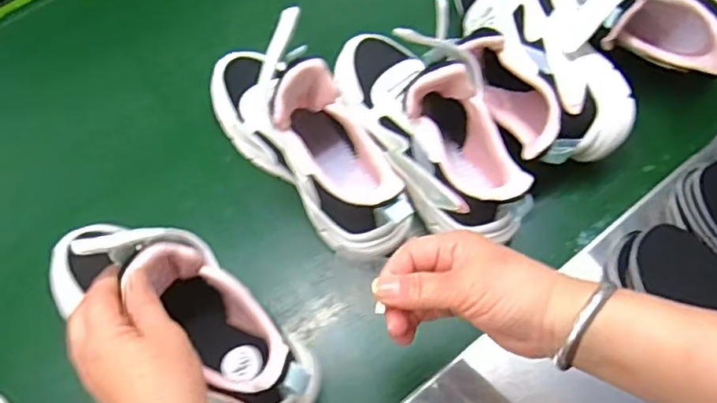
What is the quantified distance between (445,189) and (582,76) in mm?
155

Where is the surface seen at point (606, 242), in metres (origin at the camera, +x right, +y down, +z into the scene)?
(0.209, 0.035, 0.504)

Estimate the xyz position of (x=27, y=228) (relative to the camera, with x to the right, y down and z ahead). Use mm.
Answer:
(-306, 25, 550)

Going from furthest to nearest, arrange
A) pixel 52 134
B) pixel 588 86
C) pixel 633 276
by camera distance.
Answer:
pixel 52 134 → pixel 588 86 → pixel 633 276

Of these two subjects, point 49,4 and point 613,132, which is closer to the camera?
point 613,132

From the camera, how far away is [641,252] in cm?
45.9

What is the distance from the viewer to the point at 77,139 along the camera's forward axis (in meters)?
0.574

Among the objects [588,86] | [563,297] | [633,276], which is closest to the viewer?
[563,297]

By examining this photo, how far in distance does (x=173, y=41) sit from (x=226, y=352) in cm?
33.6

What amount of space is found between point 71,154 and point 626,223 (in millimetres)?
510

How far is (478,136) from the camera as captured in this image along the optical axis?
50.0 cm

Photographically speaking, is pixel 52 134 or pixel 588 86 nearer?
pixel 588 86

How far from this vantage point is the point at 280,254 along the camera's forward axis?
0.535 meters

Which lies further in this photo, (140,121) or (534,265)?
(140,121)

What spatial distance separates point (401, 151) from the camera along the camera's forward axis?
0.505 metres

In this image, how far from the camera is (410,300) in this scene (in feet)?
1.096

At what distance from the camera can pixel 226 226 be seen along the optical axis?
0.539m

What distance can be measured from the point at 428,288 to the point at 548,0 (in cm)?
33.0

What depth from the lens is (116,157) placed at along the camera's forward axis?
57.0cm

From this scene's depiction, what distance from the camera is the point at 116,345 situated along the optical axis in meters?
0.342

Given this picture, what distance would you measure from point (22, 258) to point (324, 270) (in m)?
0.278

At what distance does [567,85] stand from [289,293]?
29.5cm

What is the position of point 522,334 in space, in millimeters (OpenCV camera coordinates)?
(87, 71, 317)
